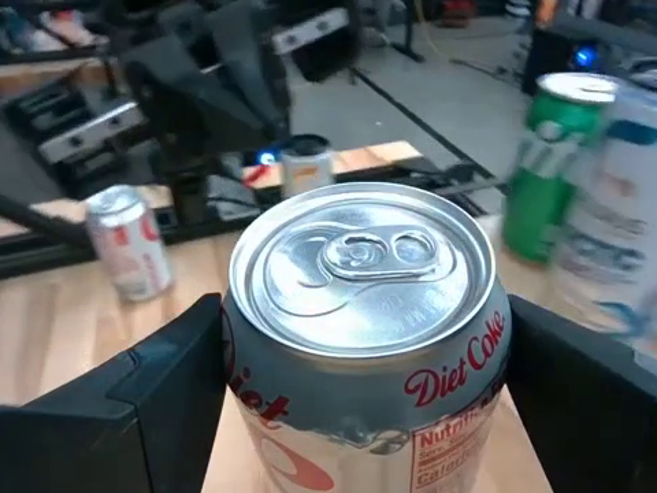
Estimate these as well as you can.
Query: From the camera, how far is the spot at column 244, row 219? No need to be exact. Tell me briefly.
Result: Its depth is about 0.62 meters.
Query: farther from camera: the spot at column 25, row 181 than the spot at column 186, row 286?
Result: Yes
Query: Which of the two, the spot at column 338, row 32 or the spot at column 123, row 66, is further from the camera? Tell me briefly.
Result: The more distant is the spot at column 338, row 32.
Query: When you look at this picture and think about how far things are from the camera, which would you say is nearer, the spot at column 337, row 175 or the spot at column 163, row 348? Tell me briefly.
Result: Looks like the spot at column 163, row 348.
